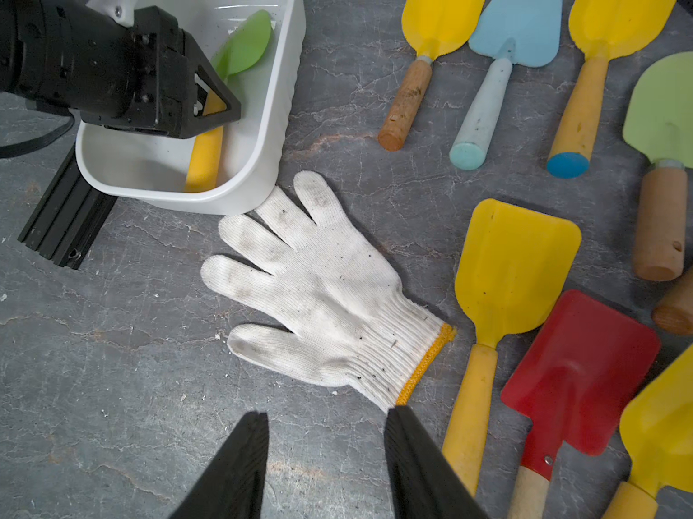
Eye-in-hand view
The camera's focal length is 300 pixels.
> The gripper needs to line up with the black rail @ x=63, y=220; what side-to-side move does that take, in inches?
Roughly 10.2 in left.
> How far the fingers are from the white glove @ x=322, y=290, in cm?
Around 16.1 cm to the white glove @ x=322, y=290.
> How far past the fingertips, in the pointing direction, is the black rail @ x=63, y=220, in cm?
21.5 cm from the fingertips.
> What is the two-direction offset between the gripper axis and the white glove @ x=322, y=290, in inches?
It's 0.2 in left and 1.8 in down in the gripper's frame.
